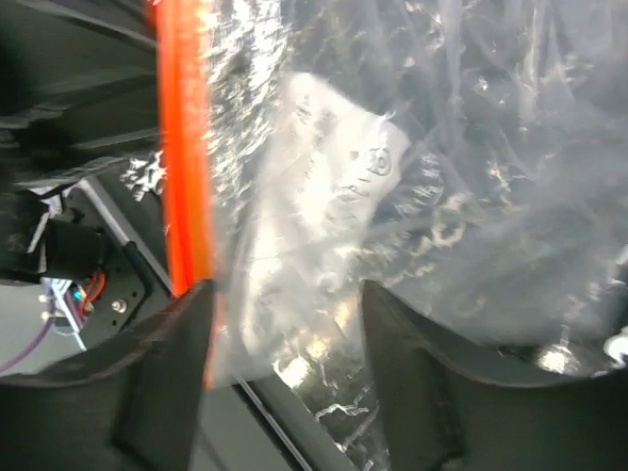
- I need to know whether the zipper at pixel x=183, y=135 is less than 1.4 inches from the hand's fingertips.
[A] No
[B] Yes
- [A]
